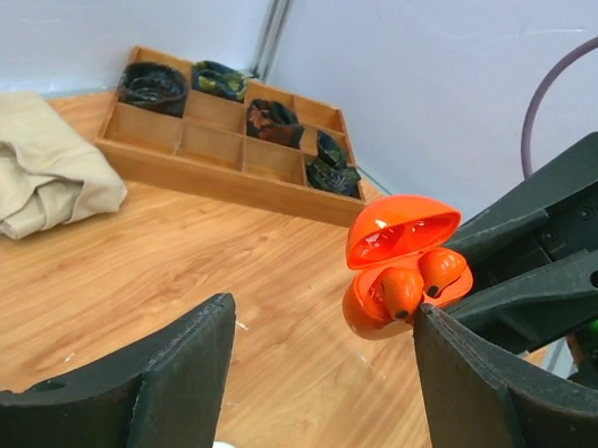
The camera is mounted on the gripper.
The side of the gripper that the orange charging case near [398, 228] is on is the right.
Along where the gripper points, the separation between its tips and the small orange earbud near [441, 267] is 1.2 centimetres.
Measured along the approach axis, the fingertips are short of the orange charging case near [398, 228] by 2.3 centimetres.
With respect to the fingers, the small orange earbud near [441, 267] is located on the right.
